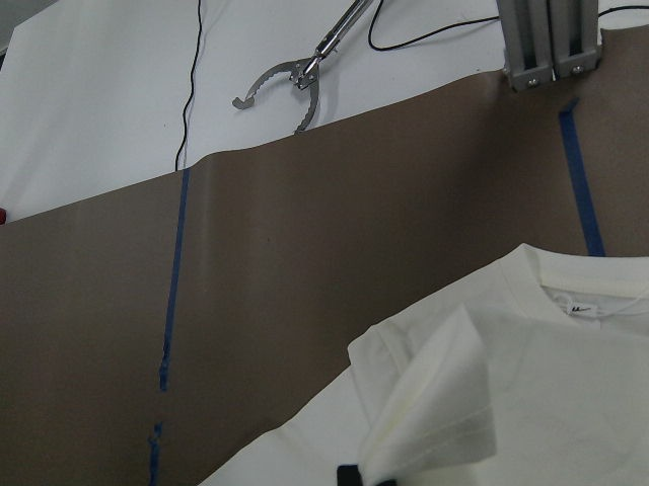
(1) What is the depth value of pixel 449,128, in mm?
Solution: ~413 mm
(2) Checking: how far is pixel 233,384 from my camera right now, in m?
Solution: ~0.428 m
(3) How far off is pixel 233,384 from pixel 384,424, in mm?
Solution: ~294 mm
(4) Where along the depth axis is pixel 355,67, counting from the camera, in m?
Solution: ~0.629 m
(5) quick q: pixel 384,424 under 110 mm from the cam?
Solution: No
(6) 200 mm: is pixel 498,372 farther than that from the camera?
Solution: Yes
